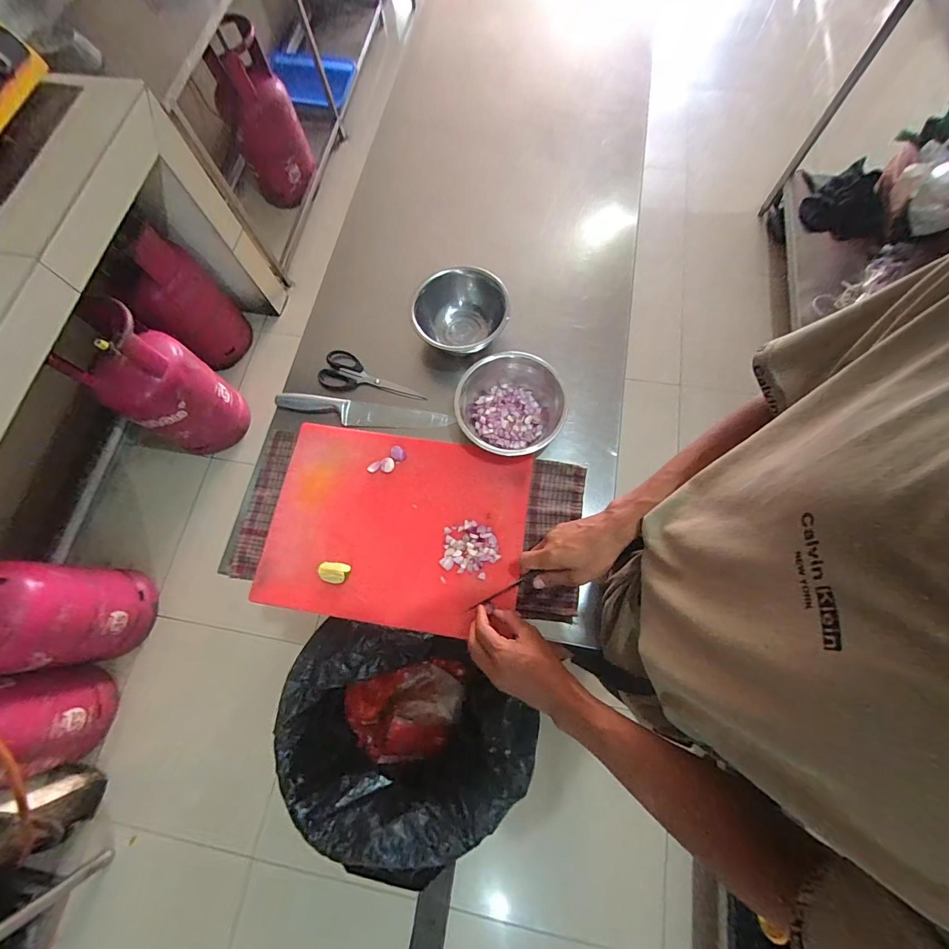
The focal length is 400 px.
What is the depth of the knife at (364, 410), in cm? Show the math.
Edges: (274, 398), (453, 424)
Physical span across the view ≈ 30.5 cm
Span in pixels = √((453 − 274)² + (424 − 398)²) = 181 px
Depth = focal length × physical span / span in pixels = 400 × 30.5 / 181 = 67.4 cm
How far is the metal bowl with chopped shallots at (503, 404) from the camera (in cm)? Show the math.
Edges: (453, 404), (565, 404)
Physical span across the view ≈ 18.3 cm
Span in pixels = 565 − 453 = 112 px
Depth = focal length × physical span / span in pixels = 400 × 18.3 / 112 = 65.4 cm
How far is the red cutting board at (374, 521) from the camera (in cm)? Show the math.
Edges: (275, 507), (522, 552)
Physical span across the view ≈ 38.4 cm
Span in pixels = √((522 − 275)² + (552 − 507)²) = 251 px
Depth = focal length × physical span / span in pixels = 400 × 38.4 / 251 = 61.2 cm
